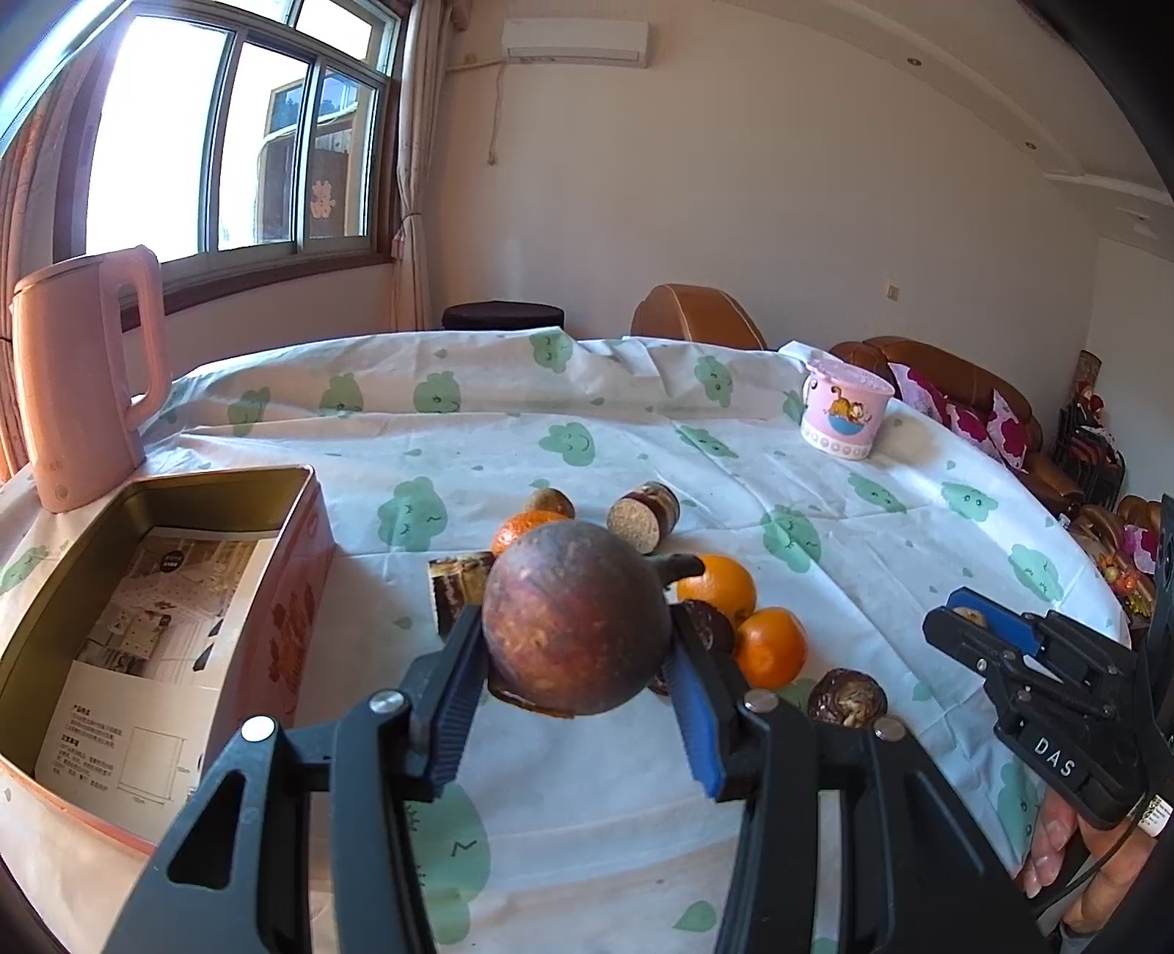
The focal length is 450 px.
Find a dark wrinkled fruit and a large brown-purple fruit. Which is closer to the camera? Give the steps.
Dark wrinkled fruit: pixel (845, 697), depth ≈ 14.3 cm
Large brown-purple fruit: pixel (577, 621), depth ≈ 8.9 cm
Depths: 8.9 < 14.3
Answer: large brown-purple fruit
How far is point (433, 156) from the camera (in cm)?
189.6
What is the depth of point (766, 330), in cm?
233.5
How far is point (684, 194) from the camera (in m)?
1.99
